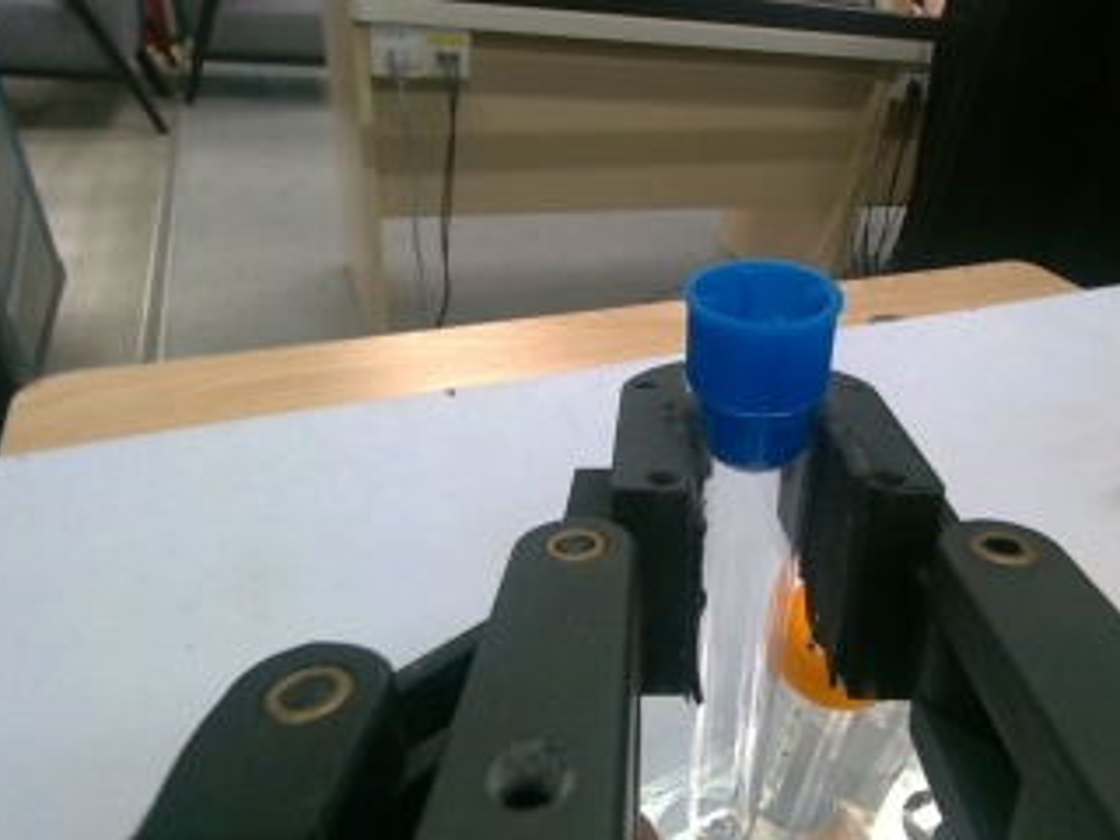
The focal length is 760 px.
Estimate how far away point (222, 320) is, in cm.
176.0
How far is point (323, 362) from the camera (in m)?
0.443
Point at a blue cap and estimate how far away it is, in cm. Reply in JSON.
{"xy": [764, 351], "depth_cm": 9.1}
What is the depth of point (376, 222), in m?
1.518
